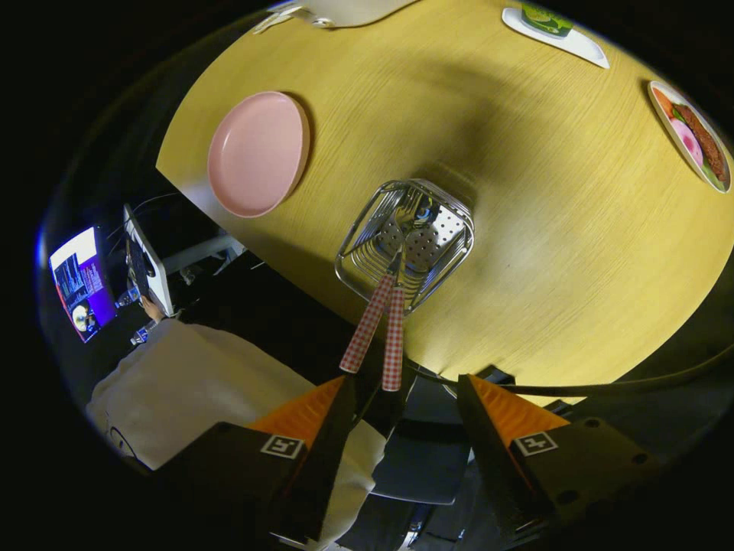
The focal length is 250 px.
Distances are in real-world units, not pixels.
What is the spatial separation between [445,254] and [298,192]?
0.650 feet

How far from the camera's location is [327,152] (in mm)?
254

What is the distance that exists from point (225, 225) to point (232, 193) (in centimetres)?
8.0

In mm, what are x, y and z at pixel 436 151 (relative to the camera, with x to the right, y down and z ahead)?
(62, -141, 211)

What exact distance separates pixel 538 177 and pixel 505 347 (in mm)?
239

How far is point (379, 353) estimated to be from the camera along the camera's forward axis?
0.363m

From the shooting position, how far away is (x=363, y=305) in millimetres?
336

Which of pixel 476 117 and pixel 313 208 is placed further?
pixel 313 208

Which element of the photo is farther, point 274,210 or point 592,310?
point 274,210

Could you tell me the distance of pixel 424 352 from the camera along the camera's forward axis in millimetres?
329

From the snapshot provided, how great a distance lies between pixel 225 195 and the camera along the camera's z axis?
1.068ft

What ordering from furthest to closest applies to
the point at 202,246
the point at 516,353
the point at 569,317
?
the point at 202,246 > the point at 516,353 > the point at 569,317

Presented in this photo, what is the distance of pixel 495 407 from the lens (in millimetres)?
88

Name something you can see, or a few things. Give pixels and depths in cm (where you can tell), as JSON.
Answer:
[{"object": "wire cutlery holder", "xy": [410, 239]}, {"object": "pink plate", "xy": [259, 153], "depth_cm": 28.3}, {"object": "yellow wooden table", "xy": [563, 252], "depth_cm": 19.9}, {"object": "lit screen", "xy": [81, 283]}]

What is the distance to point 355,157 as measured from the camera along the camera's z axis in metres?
0.245

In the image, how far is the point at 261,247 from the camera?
0.364m

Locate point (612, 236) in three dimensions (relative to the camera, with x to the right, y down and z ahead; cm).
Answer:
(25.0, -5.3, 16.3)

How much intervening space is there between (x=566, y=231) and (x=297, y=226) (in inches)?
12.45
